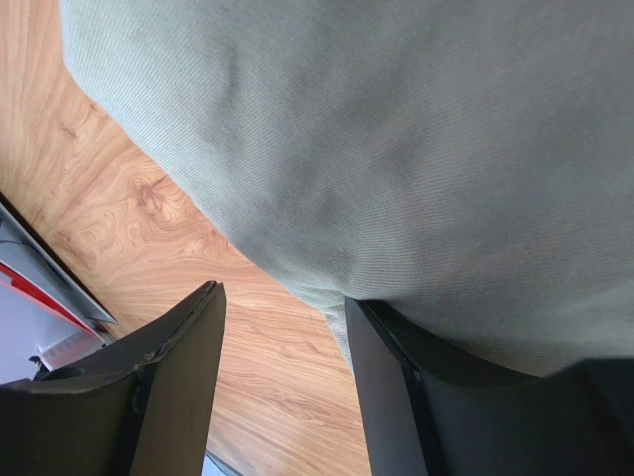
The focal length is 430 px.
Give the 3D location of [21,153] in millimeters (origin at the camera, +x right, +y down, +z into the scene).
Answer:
(-261, -75, 355)

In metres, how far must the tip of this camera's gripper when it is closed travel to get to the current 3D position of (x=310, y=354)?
0.10

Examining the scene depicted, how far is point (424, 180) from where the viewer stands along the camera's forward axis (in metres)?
0.10

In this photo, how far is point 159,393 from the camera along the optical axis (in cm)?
7.3

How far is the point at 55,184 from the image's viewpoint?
35.0cm

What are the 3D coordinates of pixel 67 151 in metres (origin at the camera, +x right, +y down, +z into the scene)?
(-0.168, -0.058, 0.275)

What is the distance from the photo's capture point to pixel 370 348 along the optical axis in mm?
106

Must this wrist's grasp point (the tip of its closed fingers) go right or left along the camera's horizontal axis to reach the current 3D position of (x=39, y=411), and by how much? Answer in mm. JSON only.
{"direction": "left", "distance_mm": 18}

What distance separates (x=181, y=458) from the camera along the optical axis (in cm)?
8.8

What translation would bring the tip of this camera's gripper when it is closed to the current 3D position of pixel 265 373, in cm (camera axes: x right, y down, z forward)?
(-2.6, 8.3, 16.2)

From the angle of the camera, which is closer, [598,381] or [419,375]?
[598,381]

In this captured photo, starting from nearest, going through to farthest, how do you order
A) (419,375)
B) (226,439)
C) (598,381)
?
(598,381) < (419,375) < (226,439)

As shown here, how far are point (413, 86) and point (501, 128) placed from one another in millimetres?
19

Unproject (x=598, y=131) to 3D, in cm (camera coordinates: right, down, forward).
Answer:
(4.9, -1.9, 7.8)

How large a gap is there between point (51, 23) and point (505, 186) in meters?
0.20

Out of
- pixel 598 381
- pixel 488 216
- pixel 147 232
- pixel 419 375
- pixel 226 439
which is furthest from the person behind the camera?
pixel 226 439

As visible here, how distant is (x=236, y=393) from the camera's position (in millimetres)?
412

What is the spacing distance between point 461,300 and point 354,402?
6.00 inches

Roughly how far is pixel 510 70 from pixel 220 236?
159mm

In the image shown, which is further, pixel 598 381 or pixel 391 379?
pixel 391 379

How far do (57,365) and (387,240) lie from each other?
2.470 ft

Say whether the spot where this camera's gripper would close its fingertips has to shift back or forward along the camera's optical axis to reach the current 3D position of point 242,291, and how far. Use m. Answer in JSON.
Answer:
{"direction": "forward", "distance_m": 0.090}

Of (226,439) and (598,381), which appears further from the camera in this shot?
(226,439)

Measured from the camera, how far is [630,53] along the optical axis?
0.228 feet

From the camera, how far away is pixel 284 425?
375 mm

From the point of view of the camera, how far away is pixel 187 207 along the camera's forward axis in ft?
0.70

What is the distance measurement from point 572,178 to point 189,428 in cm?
9.6
